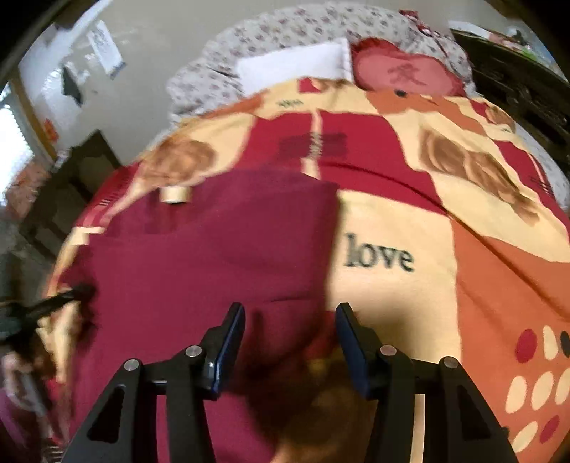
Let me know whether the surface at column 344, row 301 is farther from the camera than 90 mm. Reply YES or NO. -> YES.
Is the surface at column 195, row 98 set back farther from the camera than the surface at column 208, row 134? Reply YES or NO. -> YES.
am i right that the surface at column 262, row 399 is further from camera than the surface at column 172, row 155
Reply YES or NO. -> NO.
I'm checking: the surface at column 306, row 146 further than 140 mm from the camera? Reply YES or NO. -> YES.
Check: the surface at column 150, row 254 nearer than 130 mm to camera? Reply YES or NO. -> NO.
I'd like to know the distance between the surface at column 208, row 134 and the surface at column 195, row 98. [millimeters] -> 572 mm.
